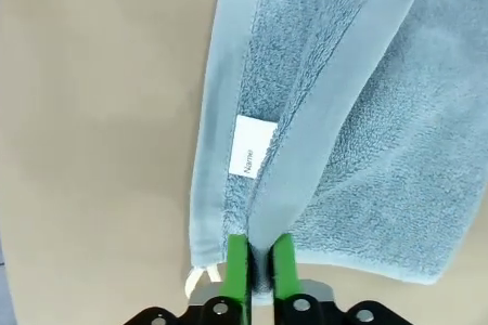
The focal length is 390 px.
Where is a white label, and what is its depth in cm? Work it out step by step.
Pixel: (253, 148)
Endpoints: (244, 176), (257, 120)
Size in the image = sqrt((257 - 244)^2 + (176 - 120)^2) = 57 px
Physical size ≈ 3.0 cm
Depth = focal length * physical size / size in the image = 390 * 3.0 / 57 = 20.5 cm
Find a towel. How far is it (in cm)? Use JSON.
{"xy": [403, 104], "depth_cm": 20.0}
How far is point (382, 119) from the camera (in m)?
0.200
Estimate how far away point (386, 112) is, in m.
0.200
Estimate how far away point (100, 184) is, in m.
0.202
